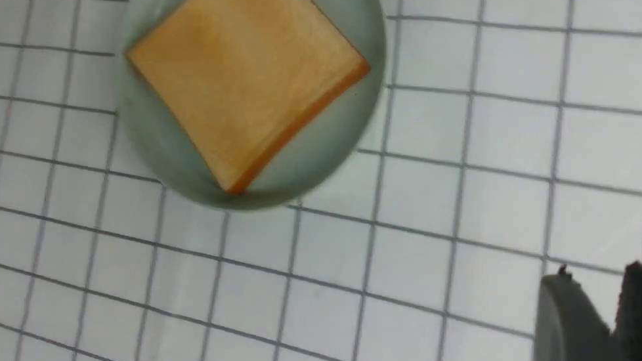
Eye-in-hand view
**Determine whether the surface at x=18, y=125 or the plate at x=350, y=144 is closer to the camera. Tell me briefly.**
The plate at x=350, y=144.

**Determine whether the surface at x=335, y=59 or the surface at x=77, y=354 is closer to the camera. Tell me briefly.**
The surface at x=335, y=59.

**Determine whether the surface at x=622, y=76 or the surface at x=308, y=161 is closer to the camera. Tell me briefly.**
The surface at x=622, y=76.

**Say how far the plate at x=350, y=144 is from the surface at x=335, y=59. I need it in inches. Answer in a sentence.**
It's about 1.9 inches.

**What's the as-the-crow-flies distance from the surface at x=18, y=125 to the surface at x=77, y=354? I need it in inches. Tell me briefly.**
6.5 inches or so.

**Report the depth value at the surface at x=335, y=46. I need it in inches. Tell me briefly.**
Close to 13.1 inches.

